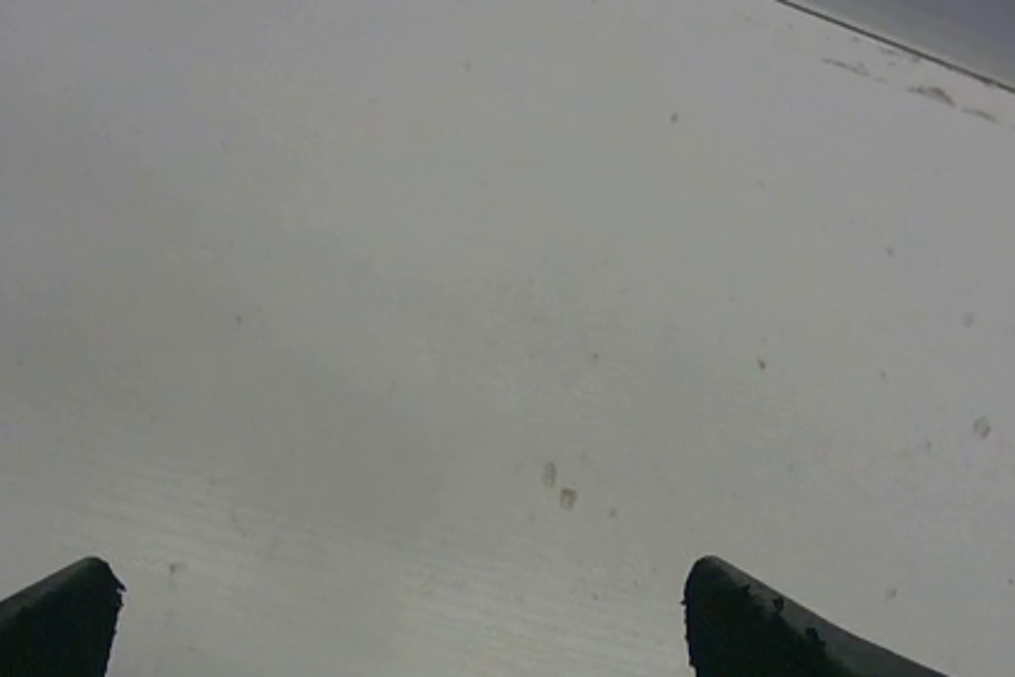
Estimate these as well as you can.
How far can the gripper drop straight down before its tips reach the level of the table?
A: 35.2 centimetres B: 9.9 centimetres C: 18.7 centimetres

C

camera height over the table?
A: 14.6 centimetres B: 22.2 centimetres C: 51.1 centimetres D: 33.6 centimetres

D

